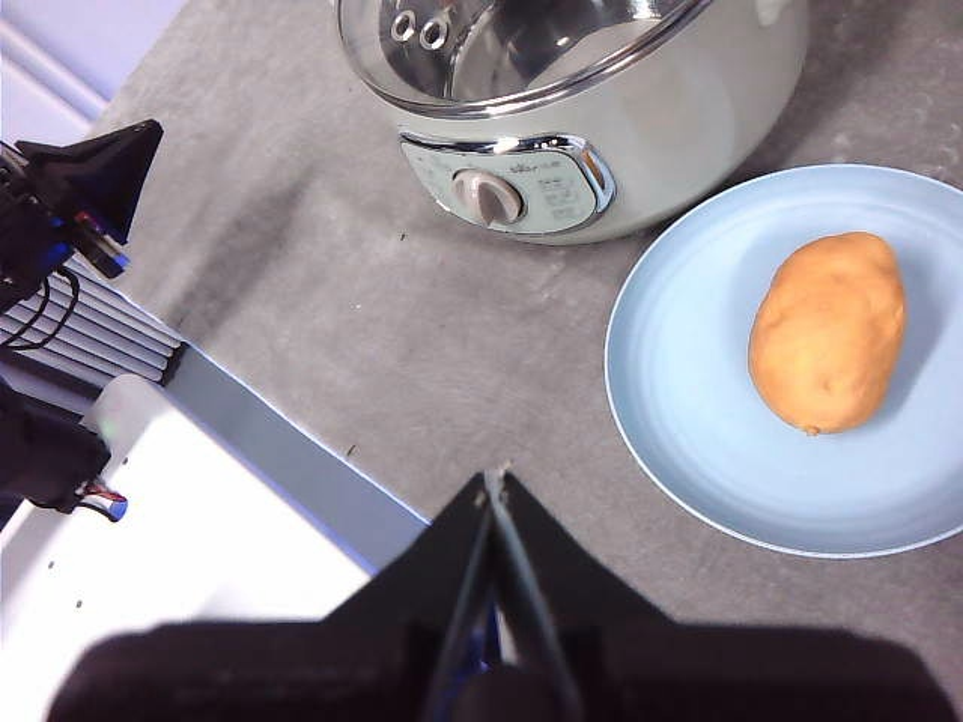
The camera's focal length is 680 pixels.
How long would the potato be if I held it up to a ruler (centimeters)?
9.2 centimetres
